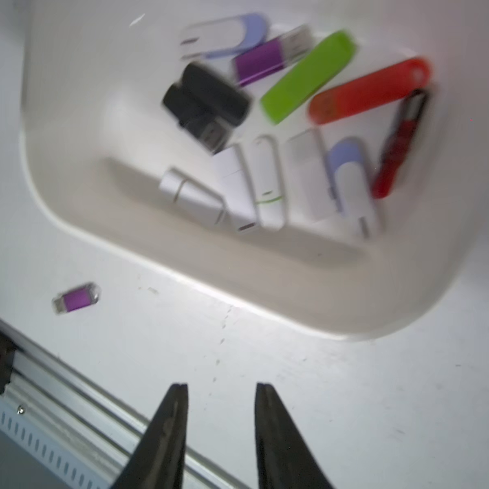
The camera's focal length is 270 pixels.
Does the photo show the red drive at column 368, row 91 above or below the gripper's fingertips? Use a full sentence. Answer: The red drive at column 368, row 91 appears above the gripper's fingertips in the photo.
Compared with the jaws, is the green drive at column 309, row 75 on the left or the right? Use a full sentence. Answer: Measured against the claw, the green drive at column 309, row 75 lies right.
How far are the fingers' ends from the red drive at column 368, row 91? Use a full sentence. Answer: From the fingertips, the distance to the red drive at column 368, row 91 comes to 17.3 cm.
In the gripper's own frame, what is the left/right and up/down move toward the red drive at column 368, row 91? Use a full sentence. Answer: In the gripper frame, pointing the fingers straight at the red drive at column 368, row 91 calls for a shift of 8.8 cm to the right and 9.0 cm up.
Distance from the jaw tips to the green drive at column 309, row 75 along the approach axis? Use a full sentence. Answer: In the pointing direction, the distance still to close between the jaws and the green drive at column 309, row 75 is 13.0 cm.
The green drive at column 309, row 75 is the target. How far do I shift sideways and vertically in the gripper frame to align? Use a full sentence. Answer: To center the green drive at column 309, row 75 on the tool axis, the gripper moves 5.7 cm to the right and 9.8 cm up.
